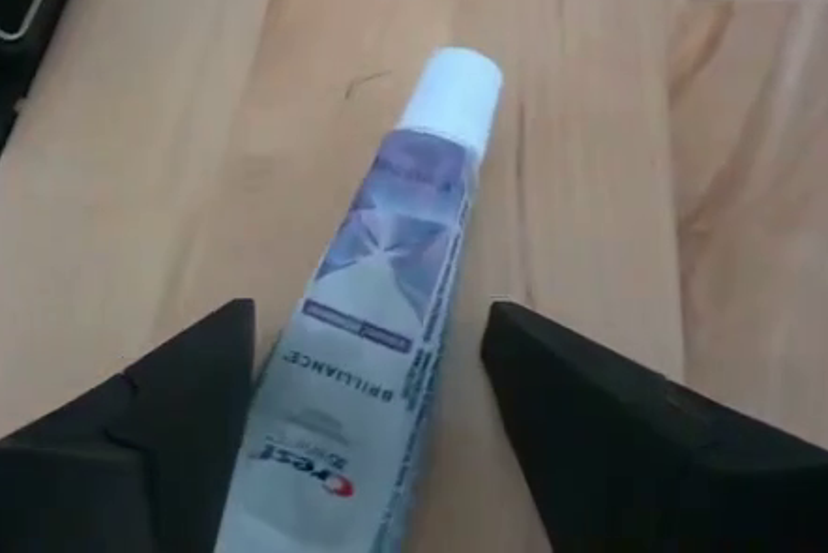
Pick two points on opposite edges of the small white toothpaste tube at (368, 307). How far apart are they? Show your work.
Actual span ≈ 2.4 cm
Edge pixels: (306, 292), (446, 327)
Span in the image = √((446 − 306)² + (327 − 292)²) = 144 px
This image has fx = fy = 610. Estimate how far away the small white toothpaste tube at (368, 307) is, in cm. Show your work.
Distance = focal length × actual span ÷ span in the image = 610 × 2.4 ÷ 144 = 10.2 cm
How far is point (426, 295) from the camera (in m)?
0.099
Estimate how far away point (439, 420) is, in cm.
10.8
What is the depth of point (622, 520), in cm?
6.7
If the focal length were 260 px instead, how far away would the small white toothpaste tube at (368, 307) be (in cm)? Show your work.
Distance = focal length × actual span ÷ span in the image = 260 × 2.4 ÷ 144 = 4.3 cm
